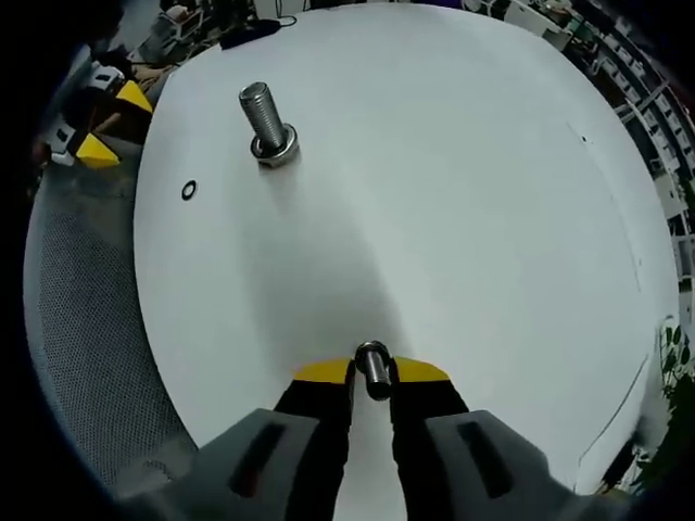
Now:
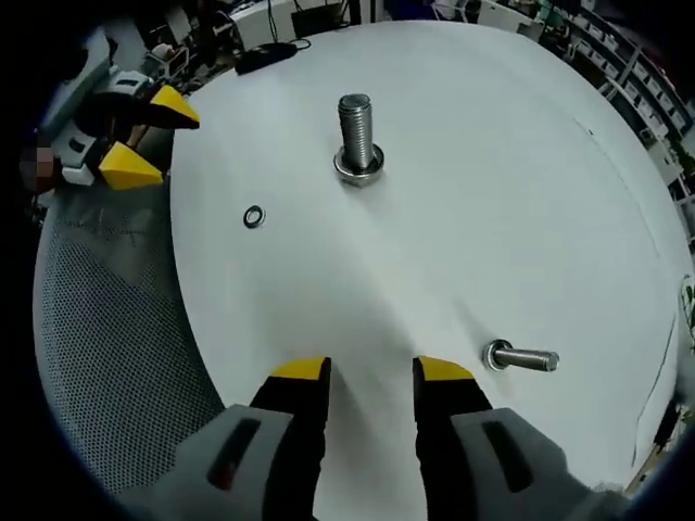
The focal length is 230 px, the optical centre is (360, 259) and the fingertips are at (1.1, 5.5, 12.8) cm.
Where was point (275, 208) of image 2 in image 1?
[207, 184]
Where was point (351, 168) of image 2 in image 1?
[265, 151]
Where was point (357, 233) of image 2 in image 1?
[259, 213]
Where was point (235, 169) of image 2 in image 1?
[189, 145]
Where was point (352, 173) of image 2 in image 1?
[264, 155]
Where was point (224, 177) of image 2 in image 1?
[180, 152]
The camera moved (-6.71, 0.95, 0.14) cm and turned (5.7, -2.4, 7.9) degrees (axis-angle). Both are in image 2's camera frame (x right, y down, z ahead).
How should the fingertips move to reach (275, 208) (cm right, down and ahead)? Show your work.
Same point in image 1: (207, 184)
Lens distortion: too large to triangulate
Depth by eye ≈ 16.8 cm
Right of the camera ≈ -6.6 cm
Down from the camera ≈ -4.0 cm
From the fingertips = (right, down, depth) - fingertips = (-6.6, -4.0, 16.8) - (1.1, 5.5, 12.8) = (-7.7, -9.5, 4.0) cm
Between the fingers? no
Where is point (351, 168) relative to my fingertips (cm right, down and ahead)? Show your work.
Same point in image 1: (265, 151)
Lens distortion: too large to triangulate
Depth by eye ≈ 15.4 cm
Right of the camera ≈ -0.6 cm
Down from the camera ≈ -6.4 cm
From the fingertips = (right, down, depth) - fingertips = (-0.6, -6.4, 15.4) - (1.1, 5.5, 12.8) = (-1.7, -11.9, 2.6) cm
Between the fingers? no
